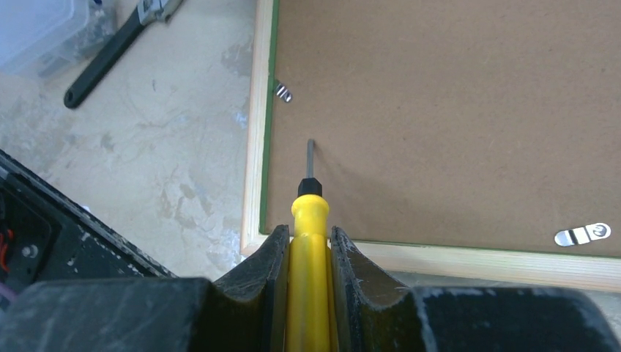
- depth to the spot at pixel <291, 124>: 22.5 cm
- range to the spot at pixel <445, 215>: 18.1 cm
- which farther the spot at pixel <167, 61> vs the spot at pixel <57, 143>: the spot at pixel <57, 143>
